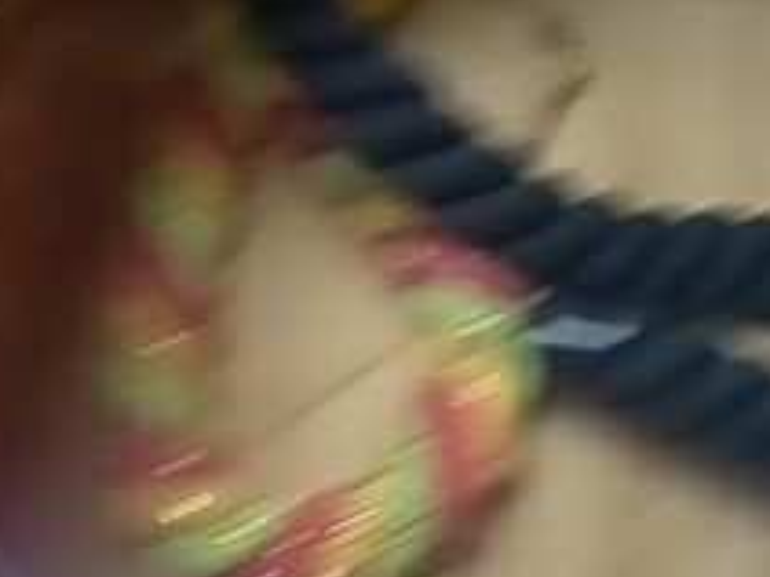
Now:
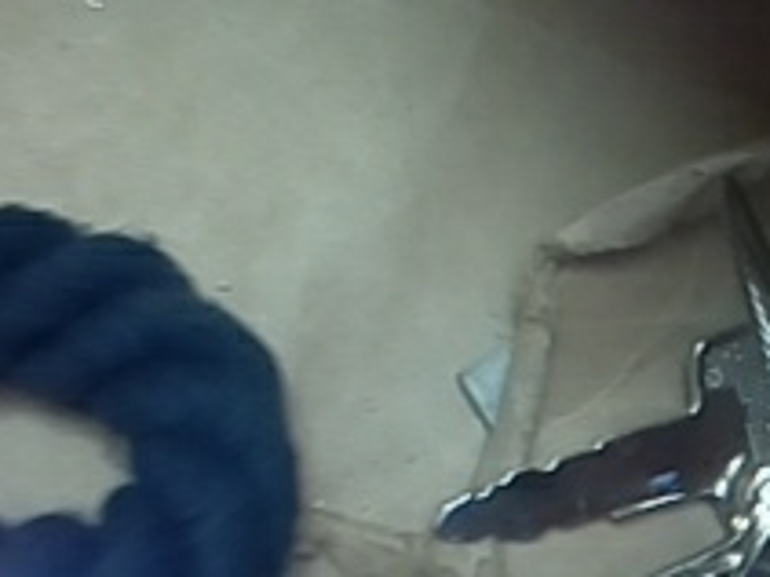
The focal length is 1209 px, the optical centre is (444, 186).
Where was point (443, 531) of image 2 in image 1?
out of view
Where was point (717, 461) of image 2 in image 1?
out of view
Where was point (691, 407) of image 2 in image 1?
out of view
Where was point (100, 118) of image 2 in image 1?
out of view
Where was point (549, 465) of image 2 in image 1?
out of view
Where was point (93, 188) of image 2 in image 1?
out of view
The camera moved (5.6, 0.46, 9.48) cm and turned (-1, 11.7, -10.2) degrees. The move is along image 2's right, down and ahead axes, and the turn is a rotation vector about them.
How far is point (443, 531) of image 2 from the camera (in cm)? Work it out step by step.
Same point in image 1: out of view, so can't triangulate
Depth by eye ≈ 13.1 cm
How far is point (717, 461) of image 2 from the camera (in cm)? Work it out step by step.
Same point in image 1: out of view, so can't triangulate
Depth by eye ≈ 13.4 cm
